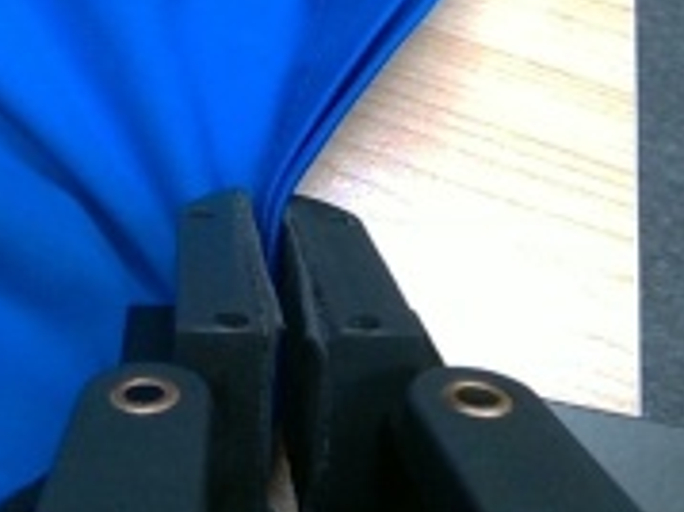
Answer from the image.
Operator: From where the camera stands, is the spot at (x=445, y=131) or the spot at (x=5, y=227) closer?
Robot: Between the spot at (x=445, y=131) and the spot at (x=5, y=227), the one more in the foreground is the spot at (x=5, y=227).
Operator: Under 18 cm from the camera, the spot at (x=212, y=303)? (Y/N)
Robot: Y
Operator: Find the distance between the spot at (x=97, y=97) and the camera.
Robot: Looking through the camera, the spot at (x=97, y=97) is about 11.1 cm away.
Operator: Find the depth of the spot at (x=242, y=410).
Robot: The distance between the lens and the spot at (x=242, y=410) is 7.5 cm.
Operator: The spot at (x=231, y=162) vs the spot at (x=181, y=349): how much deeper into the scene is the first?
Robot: In this image, the spot at (x=231, y=162) is behind the spot at (x=181, y=349) by roughly 3.6 cm.
